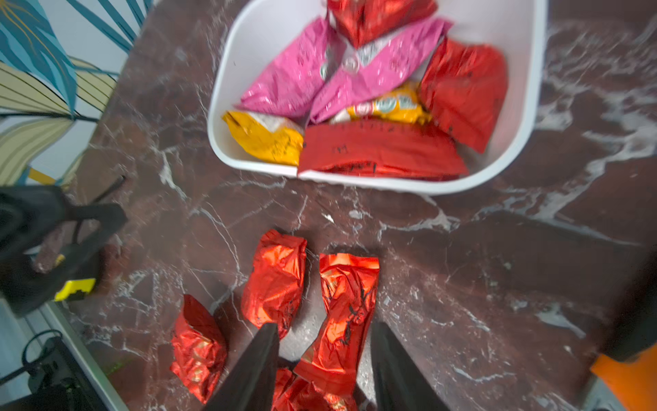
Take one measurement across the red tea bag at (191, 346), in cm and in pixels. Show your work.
True size ≈ 5.4 cm
Edges: (171, 341), (226, 357)
Size in pixels = √((226 - 171)² + (357 - 341)²) = 57 px
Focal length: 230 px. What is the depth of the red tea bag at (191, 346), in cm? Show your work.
Depth = focal length · true size / size in pixels = 230 · 5.4 / 57 = 21.8 cm
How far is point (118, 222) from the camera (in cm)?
16.7
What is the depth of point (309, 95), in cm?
22.1
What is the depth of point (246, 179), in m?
0.27
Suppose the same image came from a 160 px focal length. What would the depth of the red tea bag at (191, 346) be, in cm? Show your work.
Depth = focal length · true size / size in pixels = 160 · 5.4 / 57 = 15.2 cm
